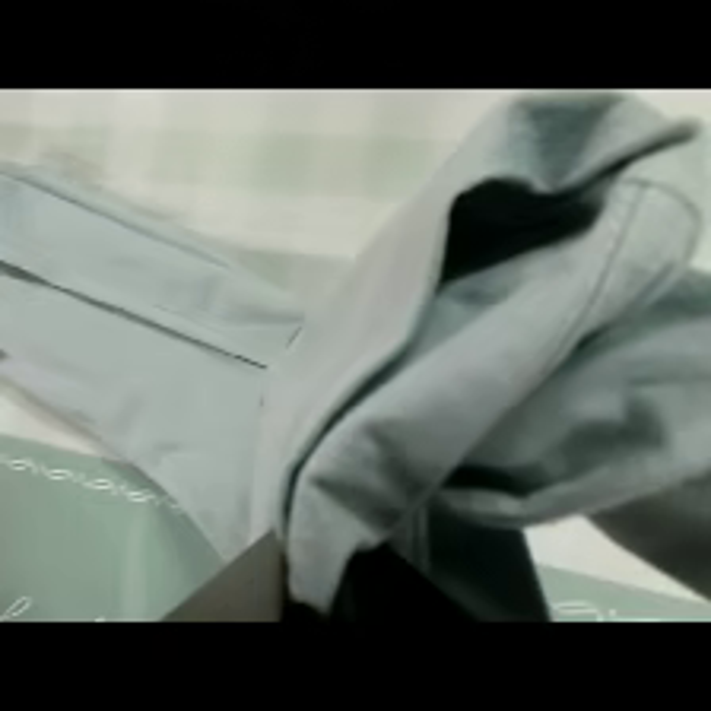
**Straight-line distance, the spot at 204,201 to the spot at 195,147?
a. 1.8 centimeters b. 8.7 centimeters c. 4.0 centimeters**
c

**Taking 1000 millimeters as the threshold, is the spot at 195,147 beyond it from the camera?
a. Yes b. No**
b

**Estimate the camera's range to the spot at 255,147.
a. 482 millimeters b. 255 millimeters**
a

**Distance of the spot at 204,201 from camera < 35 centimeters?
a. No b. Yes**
a

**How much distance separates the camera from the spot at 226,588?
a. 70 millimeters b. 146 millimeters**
b

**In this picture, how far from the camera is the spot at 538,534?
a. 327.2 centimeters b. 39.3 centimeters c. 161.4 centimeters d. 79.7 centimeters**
b

